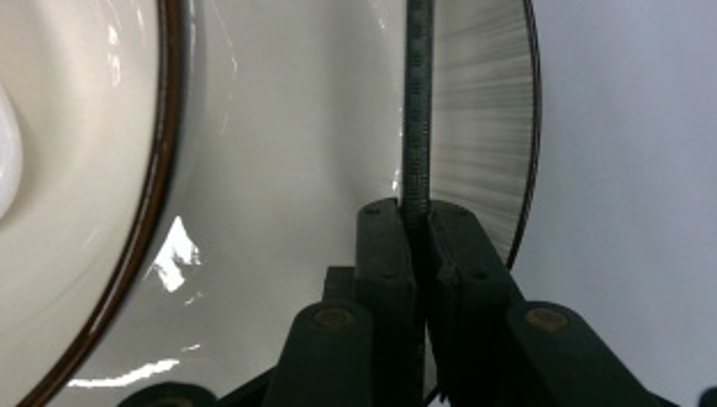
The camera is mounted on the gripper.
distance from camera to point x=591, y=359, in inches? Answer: 2.4
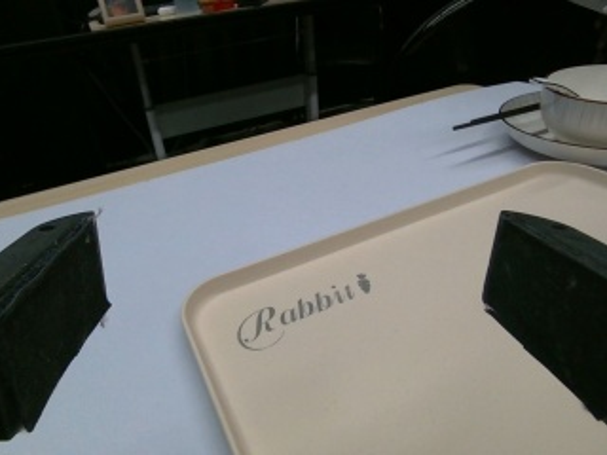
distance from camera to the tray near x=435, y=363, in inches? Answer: 9.3
